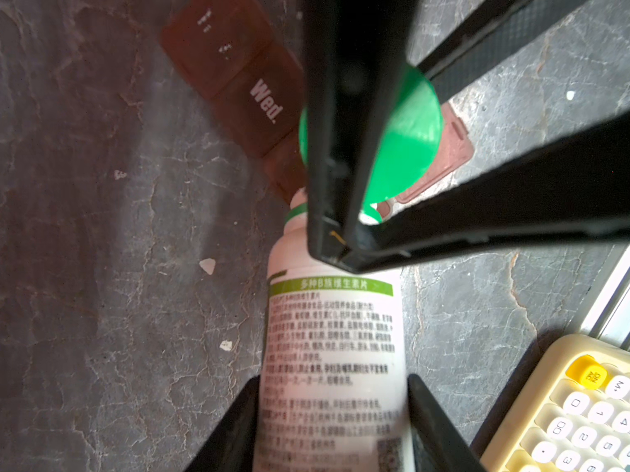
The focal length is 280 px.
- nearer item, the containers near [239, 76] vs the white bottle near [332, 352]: white bottle
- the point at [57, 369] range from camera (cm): 17.3
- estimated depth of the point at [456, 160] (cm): 12.4
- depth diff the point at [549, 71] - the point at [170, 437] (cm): -5.0
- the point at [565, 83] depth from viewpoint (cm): 14.1
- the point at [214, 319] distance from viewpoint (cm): 16.9
